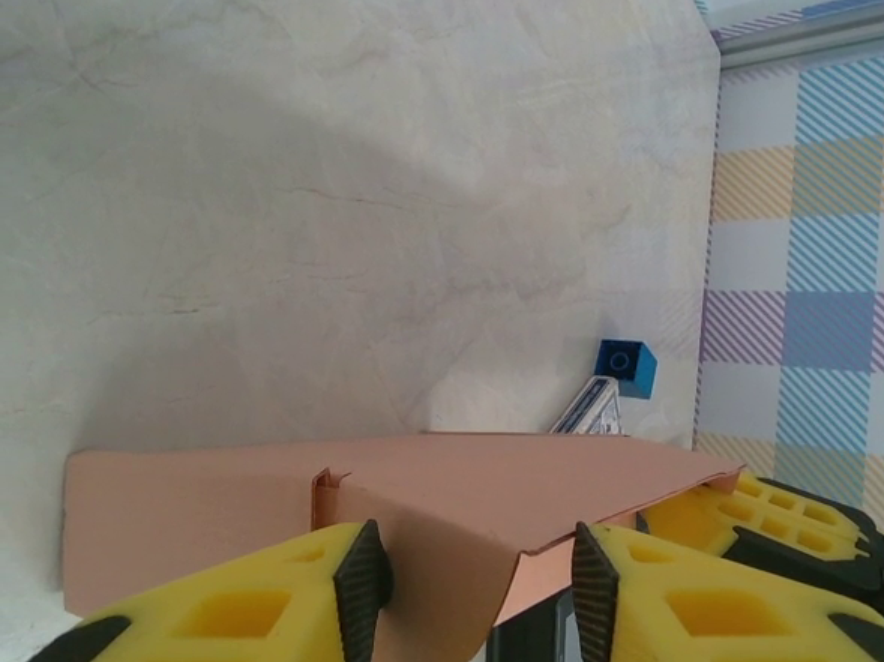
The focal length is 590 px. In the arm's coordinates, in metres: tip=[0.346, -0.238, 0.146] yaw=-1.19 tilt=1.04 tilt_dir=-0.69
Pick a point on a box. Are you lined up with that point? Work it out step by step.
Box: pixel (224, 503)
Spot straight below the gripper: (464, 552)
Offset right in the picture ≈ -0.003 m
Offset up in the picture ≈ -0.002 m
Picture right, in the arm's axes = (cos(yaw), sin(yaw)) = (cos(-1.19), sin(-1.19)) = (0.372, -0.928)
Picture up, in the arm's axes = (-sin(yaw), cos(yaw)) = (0.928, 0.372)
Move = offset right × picture right + offset up × picture up = -0.003 × (0.372, -0.928) + (-0.002) × (0.928, 0.372) = (-0.003, 0.002) m
Goal = tip + move = (0.346, -0.238) + (-0.003, 0.002) = (0.343, -0.236) m
Distance to move = √((-0.003)² + 0.002²) = 0.004 m
Lined up (within 0.02 m)? 0.004 < 0.02, so yes
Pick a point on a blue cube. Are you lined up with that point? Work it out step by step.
Blue cube: pixel (625, 365)
Spot straight below the gripper: (464, 552)
Offset right in the picture ≈ 0.340 m
Offset up in the picture ≈ 0.002 m
Picture right, in the arm's axes = (cos(yaw), sin(yaw)) = (cos(-1.19), sin(-1.19)) = (0.372, -0.928)
Picture up, in the arm's axes = (-sin(yaw), cos(yaw)) = (0.928, 0.372)
Move = offset right × picture right + offset up × picture up = 0.340 × (0.372, -0.928) + 0.002 × (0.928, 0.372) = (0.128, -0.315) m
Goal = tip + move = (0.346, -0.238) + (0.128, -0.315) = (0.474, -0.553) m
Distance to move = √(0.128² + (-0.315)²) = 0.340 m
Lined up (within 0.02 m)? 0.340 ≥ 0.02, so no
